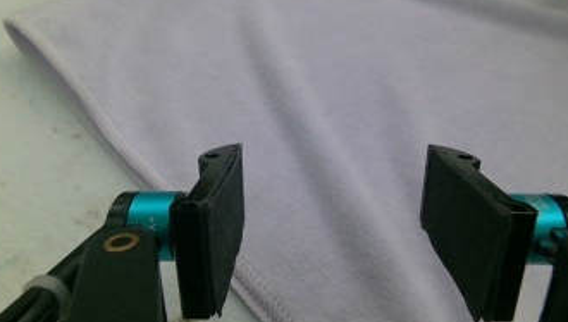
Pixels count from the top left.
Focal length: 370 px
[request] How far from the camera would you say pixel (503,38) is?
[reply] roughly 27.1 cm
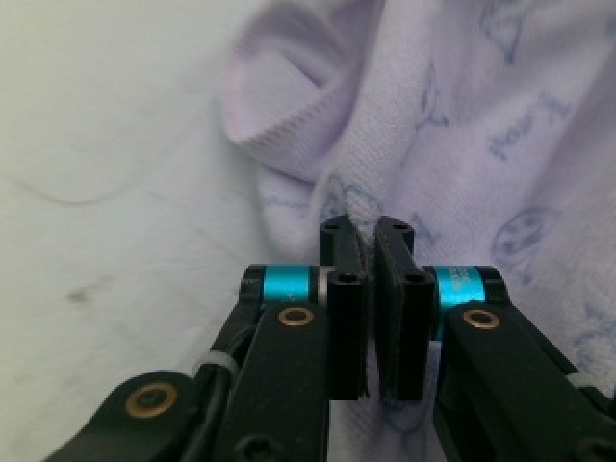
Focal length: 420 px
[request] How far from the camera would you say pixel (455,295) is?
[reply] roughly 8.2 cm
